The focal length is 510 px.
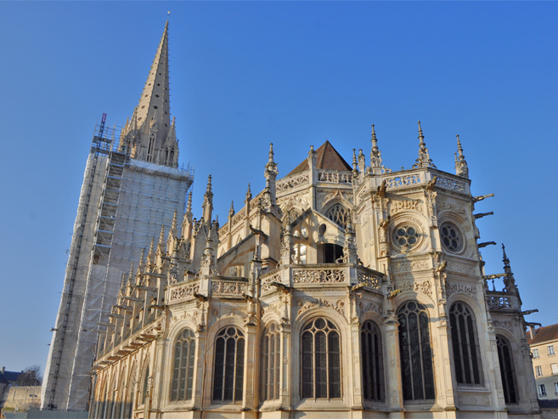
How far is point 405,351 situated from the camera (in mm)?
19330

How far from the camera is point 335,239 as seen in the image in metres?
26.0

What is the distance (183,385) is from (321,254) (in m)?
10.3

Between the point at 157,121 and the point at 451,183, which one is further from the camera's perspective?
the point at 157,121

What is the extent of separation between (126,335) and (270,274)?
58.9ft

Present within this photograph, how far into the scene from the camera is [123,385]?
29853mm

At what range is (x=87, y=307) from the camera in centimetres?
4726

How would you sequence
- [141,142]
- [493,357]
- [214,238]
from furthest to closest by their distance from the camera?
[141,142]
[214,238]
[493,357]

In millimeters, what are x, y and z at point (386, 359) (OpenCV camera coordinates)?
(4031, 5586, 18812)

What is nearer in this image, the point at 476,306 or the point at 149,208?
the point at 476,306

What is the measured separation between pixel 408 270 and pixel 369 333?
319cm

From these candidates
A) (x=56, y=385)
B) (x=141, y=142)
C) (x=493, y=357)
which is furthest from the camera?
(x=141, y=142)

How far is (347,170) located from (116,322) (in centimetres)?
2003

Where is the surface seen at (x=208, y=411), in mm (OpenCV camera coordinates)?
(-2605, 7478, 18731)

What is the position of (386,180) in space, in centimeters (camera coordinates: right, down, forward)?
(467, -126, 2194)

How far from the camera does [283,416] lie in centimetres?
1714

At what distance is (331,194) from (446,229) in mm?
10826

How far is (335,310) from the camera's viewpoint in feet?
60.9

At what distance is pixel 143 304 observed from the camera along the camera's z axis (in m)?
32.3

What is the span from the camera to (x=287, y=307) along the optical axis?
734 inches

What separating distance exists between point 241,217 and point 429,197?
1520cm

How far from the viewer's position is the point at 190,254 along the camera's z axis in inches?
1107

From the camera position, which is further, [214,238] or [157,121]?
[157,121]
